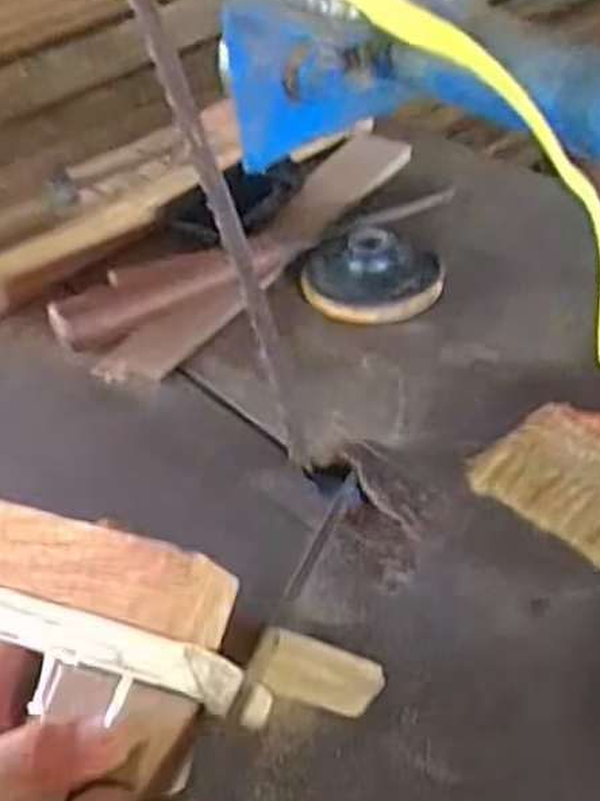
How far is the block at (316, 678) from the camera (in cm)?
35.1
